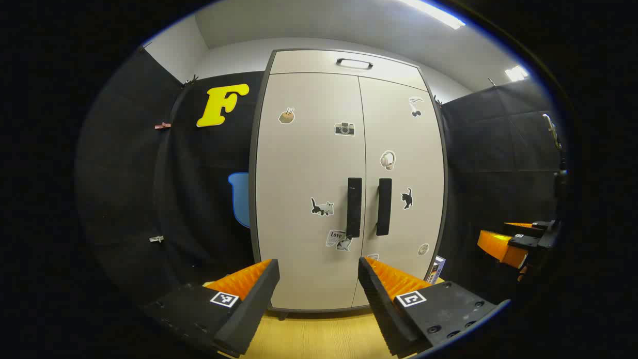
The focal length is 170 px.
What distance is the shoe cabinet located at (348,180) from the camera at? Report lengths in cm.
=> 33.1
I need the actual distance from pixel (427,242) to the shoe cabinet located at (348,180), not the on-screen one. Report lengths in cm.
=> 32.0
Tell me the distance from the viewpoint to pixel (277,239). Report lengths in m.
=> 0.355
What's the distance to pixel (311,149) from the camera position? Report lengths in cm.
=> 36.4
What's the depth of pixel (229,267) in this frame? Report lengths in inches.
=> 27.9
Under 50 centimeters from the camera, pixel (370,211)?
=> Yes
